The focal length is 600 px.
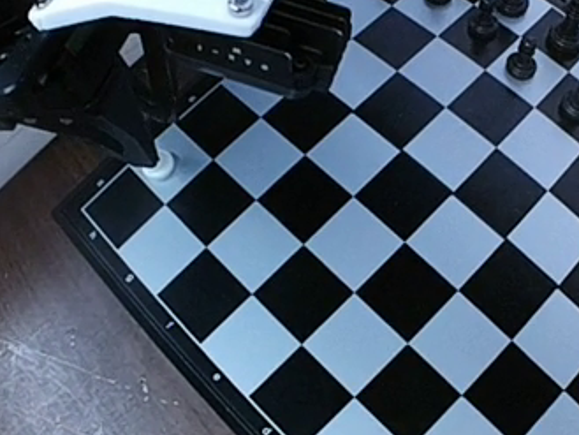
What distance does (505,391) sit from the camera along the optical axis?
0.750ft

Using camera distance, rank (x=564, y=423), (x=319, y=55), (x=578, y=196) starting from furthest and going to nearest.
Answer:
(x=578, y=196), (x=564, y=423), (x=319, y=55)

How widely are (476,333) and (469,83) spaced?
0.406 ft

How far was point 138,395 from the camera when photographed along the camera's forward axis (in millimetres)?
267

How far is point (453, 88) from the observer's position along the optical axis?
283 millimetres

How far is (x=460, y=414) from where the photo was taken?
22.8cm

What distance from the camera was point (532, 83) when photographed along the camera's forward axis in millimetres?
278

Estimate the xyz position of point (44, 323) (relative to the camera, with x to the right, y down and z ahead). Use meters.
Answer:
(-0.126, 0.053, 0.287)

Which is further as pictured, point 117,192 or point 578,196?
point 117,192

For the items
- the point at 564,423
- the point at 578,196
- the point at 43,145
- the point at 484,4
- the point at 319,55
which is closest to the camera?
the point at 319,55

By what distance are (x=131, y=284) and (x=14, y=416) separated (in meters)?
0.096

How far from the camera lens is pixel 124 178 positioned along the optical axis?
0.957ft

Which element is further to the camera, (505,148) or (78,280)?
(78,280)

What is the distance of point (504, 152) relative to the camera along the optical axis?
10.51 inches

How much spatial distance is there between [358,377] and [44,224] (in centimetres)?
18.7

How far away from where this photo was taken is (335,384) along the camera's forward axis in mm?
240

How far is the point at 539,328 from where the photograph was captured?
9.27 inches

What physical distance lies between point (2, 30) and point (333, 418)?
0.193m

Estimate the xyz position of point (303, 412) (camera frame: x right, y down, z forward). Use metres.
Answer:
(0.006, 0.080, 0.238)

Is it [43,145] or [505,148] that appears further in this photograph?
[43,145]

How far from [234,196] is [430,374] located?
12.0 centimetres

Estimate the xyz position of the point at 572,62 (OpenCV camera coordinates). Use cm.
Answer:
(14.6, -8.2, 28.0)

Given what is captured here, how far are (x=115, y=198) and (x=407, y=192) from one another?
0.463ft
